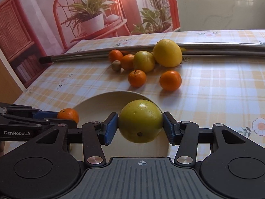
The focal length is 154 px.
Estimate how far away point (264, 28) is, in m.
0.99
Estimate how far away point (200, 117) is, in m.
0.20
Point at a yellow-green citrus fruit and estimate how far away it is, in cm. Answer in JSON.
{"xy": [140, 120], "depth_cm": 12.3}
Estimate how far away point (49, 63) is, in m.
0.67
